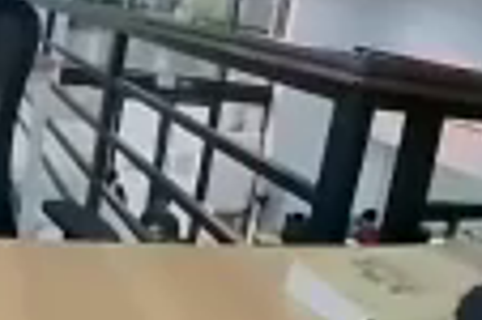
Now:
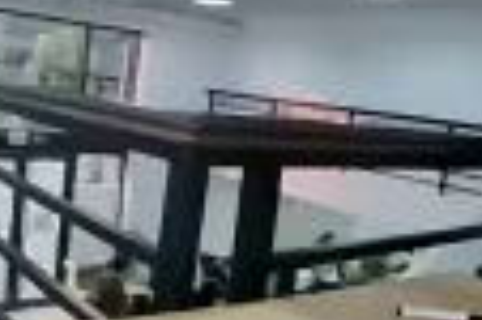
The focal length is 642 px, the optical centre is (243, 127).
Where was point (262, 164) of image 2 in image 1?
[423, 112]
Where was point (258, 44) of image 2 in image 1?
[410, 4]
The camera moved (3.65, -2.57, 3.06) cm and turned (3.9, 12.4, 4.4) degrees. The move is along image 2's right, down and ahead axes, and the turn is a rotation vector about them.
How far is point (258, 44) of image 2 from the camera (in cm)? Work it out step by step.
Same point in image 1: (410, 4)
Lens distortion: small
With the camera's turn undone = (410, 4) rotated by (-3.9, -12.4, -4.4) degrees = (259, 45)
Shift in x = 259 - 258 = 1 px, too small to triangulate
Estimated depth ≈ 566.1 cm
